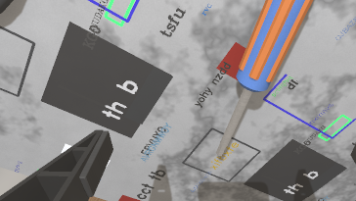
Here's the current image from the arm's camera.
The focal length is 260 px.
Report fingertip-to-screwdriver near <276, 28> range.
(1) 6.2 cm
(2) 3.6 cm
1
